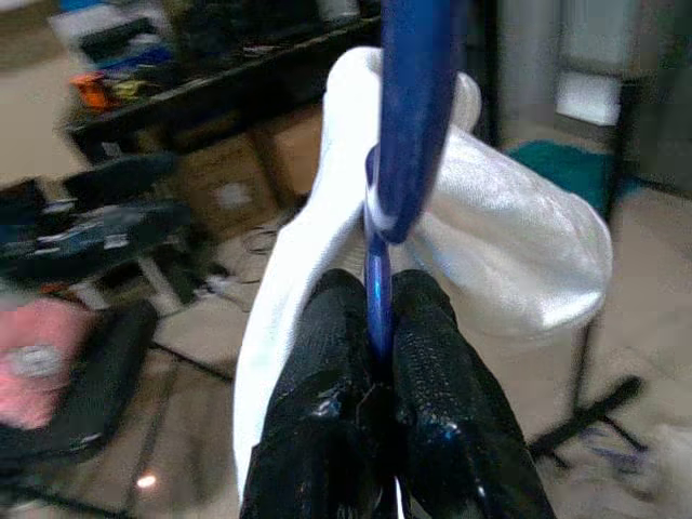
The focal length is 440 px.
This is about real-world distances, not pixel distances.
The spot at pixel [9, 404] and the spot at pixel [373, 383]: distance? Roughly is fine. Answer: Roughly 37 in.
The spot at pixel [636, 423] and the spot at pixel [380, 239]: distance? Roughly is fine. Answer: Roughly 40 in.
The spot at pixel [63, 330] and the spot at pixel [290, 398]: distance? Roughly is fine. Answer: Roughly 37 in.
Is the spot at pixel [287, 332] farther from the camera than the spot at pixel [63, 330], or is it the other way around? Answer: The spot at pixel [63, 330], it's more distant.
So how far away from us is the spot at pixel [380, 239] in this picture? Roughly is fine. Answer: It's roughly 3 in from the lens.
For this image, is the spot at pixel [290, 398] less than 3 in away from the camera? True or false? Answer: True.
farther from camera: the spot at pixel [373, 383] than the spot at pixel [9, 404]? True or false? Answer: False.
